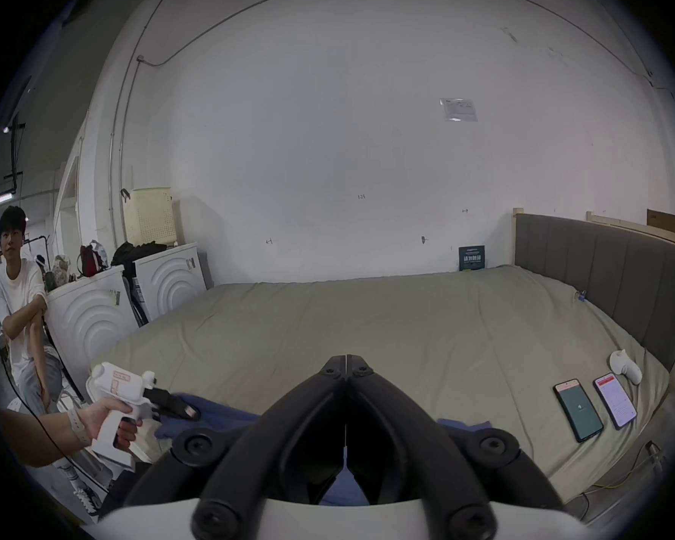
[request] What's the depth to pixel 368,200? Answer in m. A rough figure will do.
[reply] About 1.19 m
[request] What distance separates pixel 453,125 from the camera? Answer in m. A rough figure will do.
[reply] About 0.95 m
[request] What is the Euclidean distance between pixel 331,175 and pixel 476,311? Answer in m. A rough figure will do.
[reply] About 1.04 m
